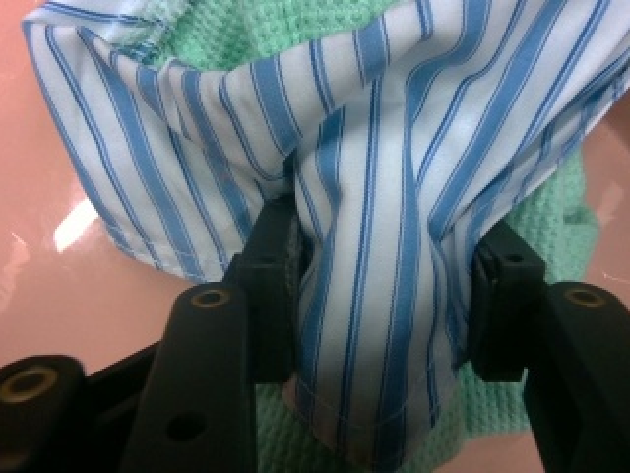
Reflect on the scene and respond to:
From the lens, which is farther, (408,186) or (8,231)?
(8,231)

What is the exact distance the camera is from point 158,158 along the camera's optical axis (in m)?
0.098

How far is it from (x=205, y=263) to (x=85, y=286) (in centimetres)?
4.2

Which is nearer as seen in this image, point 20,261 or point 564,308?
point 564,308

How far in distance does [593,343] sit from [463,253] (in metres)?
0.031

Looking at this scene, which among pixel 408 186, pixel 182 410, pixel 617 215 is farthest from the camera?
pixel 617 215

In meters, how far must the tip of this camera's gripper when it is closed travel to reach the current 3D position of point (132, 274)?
0.068

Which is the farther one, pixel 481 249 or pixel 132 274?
pixel 132 274

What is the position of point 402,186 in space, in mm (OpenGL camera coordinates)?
(17, 10, -80)

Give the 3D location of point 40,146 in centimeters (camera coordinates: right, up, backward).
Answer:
(-7.5, 2.4, -12.1)

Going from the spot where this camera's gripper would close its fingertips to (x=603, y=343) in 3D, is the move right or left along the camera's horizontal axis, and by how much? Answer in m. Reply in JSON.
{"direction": "right", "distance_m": 0.025}

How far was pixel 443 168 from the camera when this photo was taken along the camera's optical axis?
3.24 inches

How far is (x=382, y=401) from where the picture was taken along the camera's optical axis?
84 millimetres

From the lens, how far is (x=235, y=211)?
0.338 ft

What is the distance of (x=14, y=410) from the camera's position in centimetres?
5.6

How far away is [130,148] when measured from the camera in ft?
0.320

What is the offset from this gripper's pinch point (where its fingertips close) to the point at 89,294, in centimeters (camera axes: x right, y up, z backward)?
(-7.9, -1.4, -1.1)

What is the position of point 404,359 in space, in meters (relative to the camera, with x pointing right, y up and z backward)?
(0.018, -0.024, -0.083)

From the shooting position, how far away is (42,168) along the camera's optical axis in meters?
0.121

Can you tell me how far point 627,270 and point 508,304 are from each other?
6.8 cm

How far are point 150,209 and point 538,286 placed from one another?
8.4cm

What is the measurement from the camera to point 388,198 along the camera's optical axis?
0.263ft

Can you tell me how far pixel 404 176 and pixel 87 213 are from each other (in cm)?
8.9

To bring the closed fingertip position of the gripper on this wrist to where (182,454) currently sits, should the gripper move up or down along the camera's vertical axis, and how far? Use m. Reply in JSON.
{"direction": "down", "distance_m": 0.022}

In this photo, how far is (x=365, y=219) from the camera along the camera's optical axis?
8.1 cm

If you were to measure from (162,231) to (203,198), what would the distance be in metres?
0.012

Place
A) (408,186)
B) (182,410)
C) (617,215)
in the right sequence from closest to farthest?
1. (182,410)
2. (408,186)
3. (617,215)
